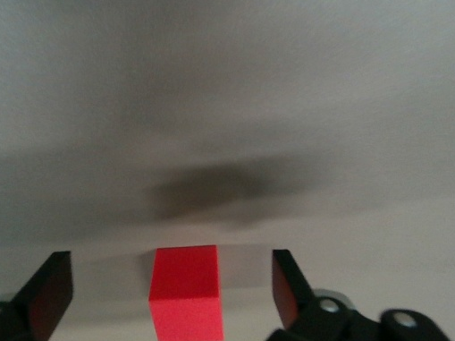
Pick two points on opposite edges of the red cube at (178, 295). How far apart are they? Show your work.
Actual size ≈ 3.6 cm
Edge pixels: (148, 298), (220, 292)
Size in the image = √((220 - 148)² + (298 - 292)²) = 72 px
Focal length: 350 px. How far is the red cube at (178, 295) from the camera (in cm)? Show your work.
Depth = focal length · actual size / size in the image = 350 · 3.6 / 72 = 17.5 cm
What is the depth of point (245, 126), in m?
0.162
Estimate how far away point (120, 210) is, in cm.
18.7
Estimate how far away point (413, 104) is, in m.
0.155
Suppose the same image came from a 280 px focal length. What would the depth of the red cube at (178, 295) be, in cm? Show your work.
Depth = focal length · actual size / size in the image = 280 · 3.6 / 72 = 14.0 cm
